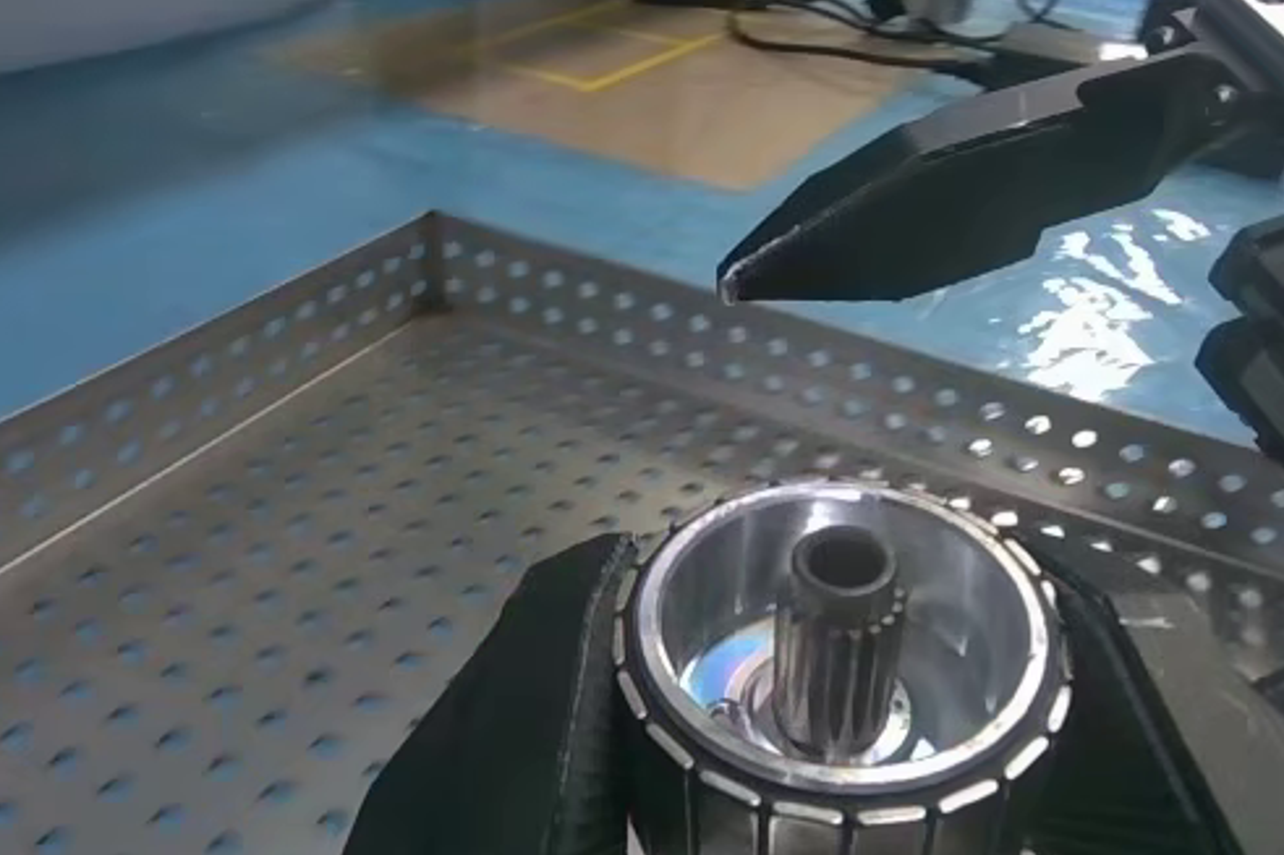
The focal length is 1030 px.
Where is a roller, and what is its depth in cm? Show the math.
Location: (840, 725)
Endpoints: (631, 722), (1063, 722)
Size in pixels = 1063 - 631 = 432 px
Physical size ≈ 3.2 cm
Distance = focal length · physical size / size in pixels = 1030 · 3.2 / 432 = 7.6 cm
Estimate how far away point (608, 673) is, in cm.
8.2
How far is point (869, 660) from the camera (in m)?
0.08
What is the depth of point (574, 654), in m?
0.08
